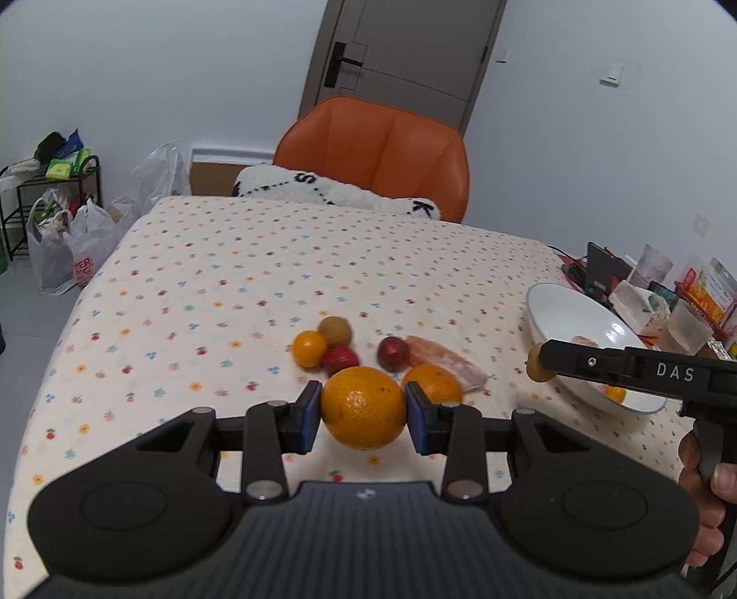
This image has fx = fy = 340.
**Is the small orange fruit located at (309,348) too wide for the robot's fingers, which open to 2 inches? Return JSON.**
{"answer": false}

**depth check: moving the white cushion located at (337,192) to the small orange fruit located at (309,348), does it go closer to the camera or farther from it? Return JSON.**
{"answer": "closer"}

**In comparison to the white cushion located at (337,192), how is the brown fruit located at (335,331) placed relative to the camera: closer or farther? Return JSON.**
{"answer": "closer"}

